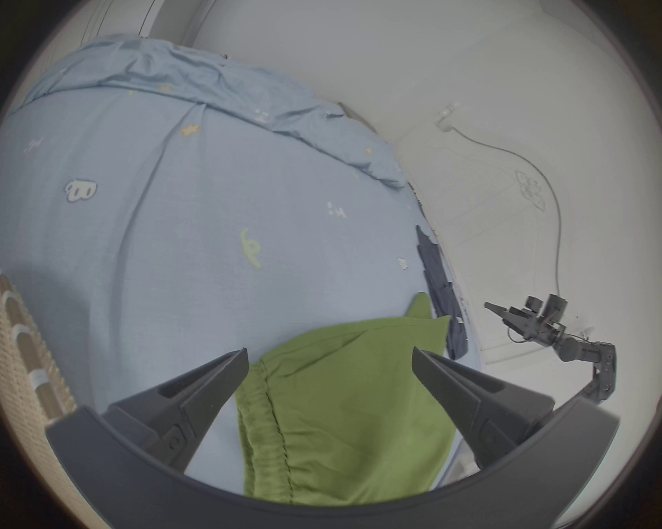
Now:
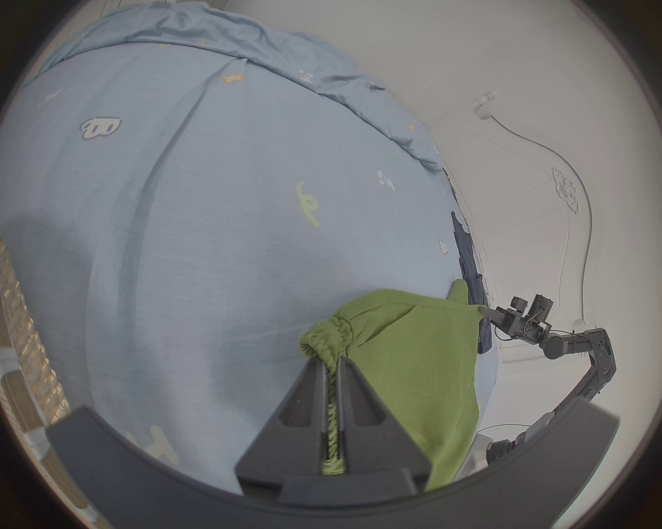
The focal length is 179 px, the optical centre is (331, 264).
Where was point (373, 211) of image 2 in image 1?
[319, 244]
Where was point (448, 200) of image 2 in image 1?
[413, 214]
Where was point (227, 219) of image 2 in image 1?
[182, 271]
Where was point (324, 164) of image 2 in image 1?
[270, 207]
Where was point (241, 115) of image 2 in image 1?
[194, 171]
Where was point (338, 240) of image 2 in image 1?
[279, 277]
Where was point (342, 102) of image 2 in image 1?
[296, 136]
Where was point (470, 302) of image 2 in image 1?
[437, 313]
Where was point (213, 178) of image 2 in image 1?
[171, 236]
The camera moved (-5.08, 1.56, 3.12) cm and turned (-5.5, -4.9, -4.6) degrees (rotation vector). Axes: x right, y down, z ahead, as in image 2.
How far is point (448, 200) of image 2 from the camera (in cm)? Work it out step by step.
In image 1: (413, 214)
Lens distortion: too large to triangulate
Depth ≈ 65.9 cm
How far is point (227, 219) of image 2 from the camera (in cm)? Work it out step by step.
In image 1: (182, 271)
Lens distortion: too large to triangulate
Depth ≈ 12.0 cm
